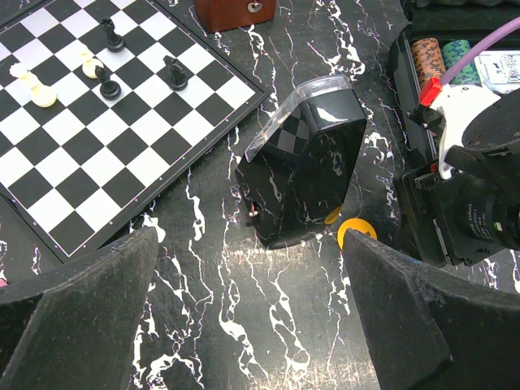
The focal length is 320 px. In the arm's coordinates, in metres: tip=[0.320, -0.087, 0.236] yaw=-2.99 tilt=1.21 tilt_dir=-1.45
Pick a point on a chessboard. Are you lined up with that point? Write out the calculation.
Chessboard: at (105, 138)
Spot straight below the gripper: (234, 277)
Offset right in the image ~ -0.156 m
Offset up in the image ~ 0.152 m
Image right, in the arm's axes = (cos(yaw), sin(yaw)) = (cos(-2.99), sin(-2.99)) = (-0.989, -0.151)
Image up, in the arm's axes = (-sin(yaw), cos(yaw)) = (0.151, -0.989)
Move = offset right * image right + offset up * image up = -0.156 * (-0.989, -0.151) + 0.152 * (0.151, -0.989) = (0.177, -0.127) m
Target = tip + move = (0.320, -0.087) + (0.177, -0.127) = (0.497, -0.214) m
Length of the move = sqrt(0.177**2 + (-0.127)**2) = 0.218 m
Lined up (within 0.02 m)? 0.218 >= 0.02, so no
